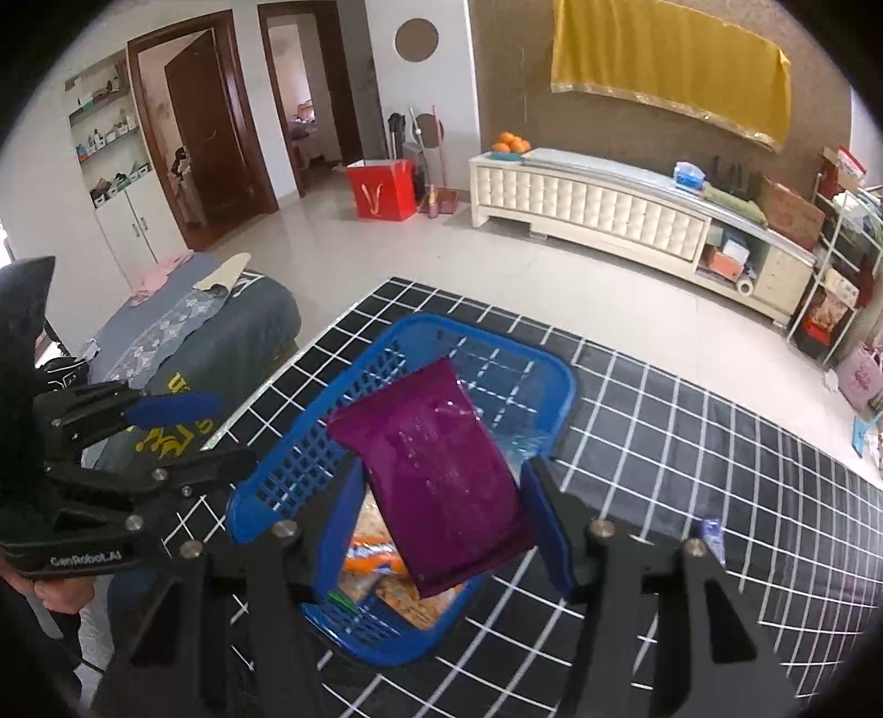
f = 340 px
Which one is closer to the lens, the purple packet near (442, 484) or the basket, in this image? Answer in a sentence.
The purple packet is the nearer one.
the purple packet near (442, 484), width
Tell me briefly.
4.6 cm
